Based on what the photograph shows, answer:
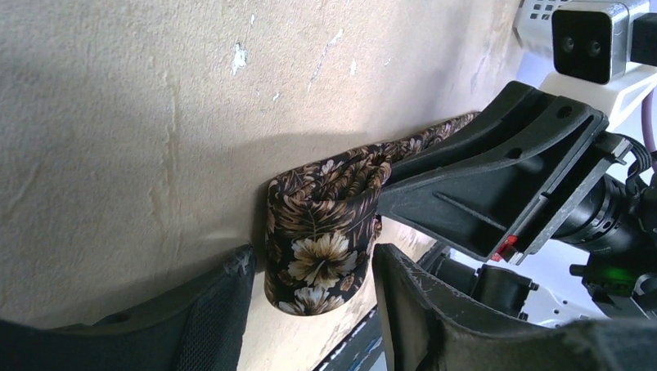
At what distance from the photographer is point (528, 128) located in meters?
0.188

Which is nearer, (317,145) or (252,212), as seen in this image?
(252,212)

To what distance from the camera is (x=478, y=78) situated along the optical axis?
0.390 m

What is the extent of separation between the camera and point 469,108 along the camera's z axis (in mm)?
408

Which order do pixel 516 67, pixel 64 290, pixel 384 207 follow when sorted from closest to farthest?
pixel 64 290 < pixel 384 207 < pixel 516 67

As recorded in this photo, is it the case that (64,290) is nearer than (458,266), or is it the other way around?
(64,290)

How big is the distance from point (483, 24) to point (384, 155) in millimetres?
216

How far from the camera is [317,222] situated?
0.131m

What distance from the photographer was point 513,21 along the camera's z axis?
45.0cm

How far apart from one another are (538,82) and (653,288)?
54.8cm

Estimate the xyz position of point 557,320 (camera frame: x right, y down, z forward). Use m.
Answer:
(0.299, 0.177, 0.443)

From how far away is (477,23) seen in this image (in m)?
0.313

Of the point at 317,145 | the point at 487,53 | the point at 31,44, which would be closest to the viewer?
the point at 31,44

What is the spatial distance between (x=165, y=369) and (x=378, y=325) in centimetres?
36.3

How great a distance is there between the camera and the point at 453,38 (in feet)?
0.895

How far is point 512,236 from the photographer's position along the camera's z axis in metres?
0.202

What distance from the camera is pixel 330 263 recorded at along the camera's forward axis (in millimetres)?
137

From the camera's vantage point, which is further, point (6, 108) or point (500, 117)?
point (500, 117)

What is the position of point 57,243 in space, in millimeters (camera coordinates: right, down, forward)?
(-65, 14, 84)

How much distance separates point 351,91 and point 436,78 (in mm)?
129

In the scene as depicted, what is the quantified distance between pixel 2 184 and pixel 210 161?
5.1cm

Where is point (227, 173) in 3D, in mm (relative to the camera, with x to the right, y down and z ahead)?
(-35, -4, 123)

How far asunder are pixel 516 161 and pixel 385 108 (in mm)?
79
